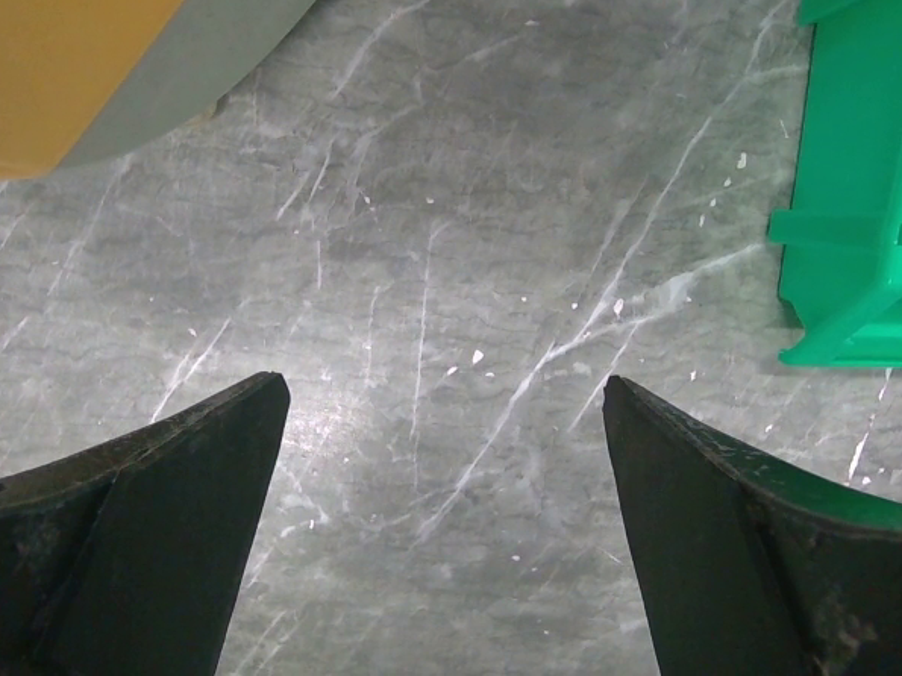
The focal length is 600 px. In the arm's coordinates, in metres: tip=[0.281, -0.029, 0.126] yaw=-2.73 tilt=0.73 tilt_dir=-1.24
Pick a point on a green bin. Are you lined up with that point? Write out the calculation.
Green bin: at (867, 228)
Spot straight below the gripper: (457, 321)
Error right in the image ≈ 0.138 m
Error up in the image ≈ 0.040 m
Image right, in the arm's axes = (cos(yaw), sin(yaw)) = (cos(-2.73), sin(-2.73)) = (-0.916, -0.400)
Image up, in the arm's axes = (-sin(yaw), cos(yaw)) = (0.400, -0.916)
Move = error right × image right + error up × image up = 0.138 × (-0.916, -0.400) + 0.040 × (0.400, -0.916) = (-0.110, -0.092) m
New position = tip + move = (0.281, -0.029) + (-0.110, -0.092) = (0.171, -0.121) m
Length of the move = √((-0.110)² + (-0.092)²) = 0.143 m
Lined up (within 0.02 m)? 0.143 ≥ 0.02, so no
